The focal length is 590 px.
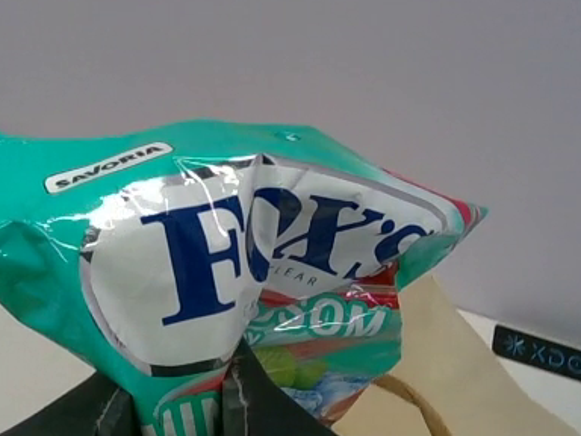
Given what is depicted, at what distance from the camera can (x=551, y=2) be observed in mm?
353

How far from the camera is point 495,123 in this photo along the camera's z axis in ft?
1.395

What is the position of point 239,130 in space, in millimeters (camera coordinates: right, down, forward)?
(-11, -18, 124)

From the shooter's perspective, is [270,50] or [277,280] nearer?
[277,280]

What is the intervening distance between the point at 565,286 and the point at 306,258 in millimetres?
478

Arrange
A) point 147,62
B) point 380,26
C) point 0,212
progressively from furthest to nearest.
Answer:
point 147,62, point 380,26, point 0,212

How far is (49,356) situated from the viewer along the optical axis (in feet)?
1.678

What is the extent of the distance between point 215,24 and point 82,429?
1.248 ft

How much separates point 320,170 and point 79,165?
45 millimetres

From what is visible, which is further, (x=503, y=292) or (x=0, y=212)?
(x=503, y=292)

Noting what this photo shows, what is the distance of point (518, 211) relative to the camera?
485 mm

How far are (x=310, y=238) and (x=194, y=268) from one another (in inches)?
1.26

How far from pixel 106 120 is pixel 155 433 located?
1.559 feet

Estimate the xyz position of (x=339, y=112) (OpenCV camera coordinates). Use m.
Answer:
(0.035, -0.076, 0.454)

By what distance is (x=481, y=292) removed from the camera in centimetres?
57.9

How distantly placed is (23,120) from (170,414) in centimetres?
54.4

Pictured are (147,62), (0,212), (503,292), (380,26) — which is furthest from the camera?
(503,292)

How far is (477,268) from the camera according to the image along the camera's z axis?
553 millimetres

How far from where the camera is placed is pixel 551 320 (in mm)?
580

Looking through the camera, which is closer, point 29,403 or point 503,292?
point 29,403

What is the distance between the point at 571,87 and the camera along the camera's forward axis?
390 millimetres

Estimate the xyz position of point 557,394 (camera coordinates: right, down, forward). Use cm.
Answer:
(24.1, 16.1, 55.6)

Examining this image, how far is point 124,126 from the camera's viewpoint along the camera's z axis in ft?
1.750
